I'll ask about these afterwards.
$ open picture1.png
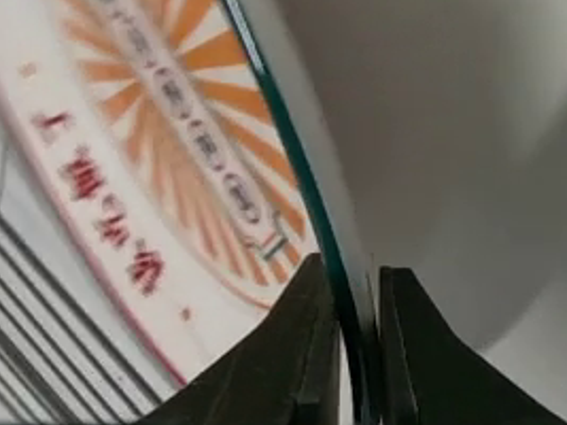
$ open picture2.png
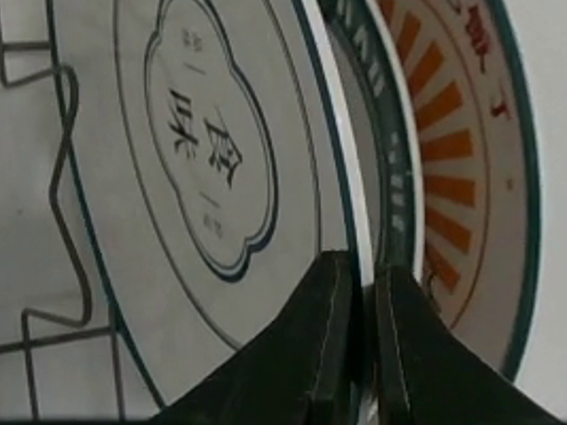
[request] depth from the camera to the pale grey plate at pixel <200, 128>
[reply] Around 193 mm.
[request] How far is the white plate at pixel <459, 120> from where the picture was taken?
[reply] Around 210 mm.
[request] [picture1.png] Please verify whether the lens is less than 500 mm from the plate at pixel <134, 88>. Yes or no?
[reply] Yes.
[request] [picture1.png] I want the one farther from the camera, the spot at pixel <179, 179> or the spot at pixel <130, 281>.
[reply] The spot at pixel <130, 281>.
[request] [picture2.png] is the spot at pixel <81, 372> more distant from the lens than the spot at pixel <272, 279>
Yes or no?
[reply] Yes.
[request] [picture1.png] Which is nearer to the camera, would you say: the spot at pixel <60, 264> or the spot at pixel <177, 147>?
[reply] The spot at pixel <177, 147>.
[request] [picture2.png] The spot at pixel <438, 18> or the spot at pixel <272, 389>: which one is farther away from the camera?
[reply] The spot at pixel <438, 18>.
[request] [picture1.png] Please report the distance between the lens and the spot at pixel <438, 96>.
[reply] Around 151 mm.
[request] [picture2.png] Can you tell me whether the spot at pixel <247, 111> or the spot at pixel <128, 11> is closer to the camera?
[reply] The spot at pixel <247, 111>.
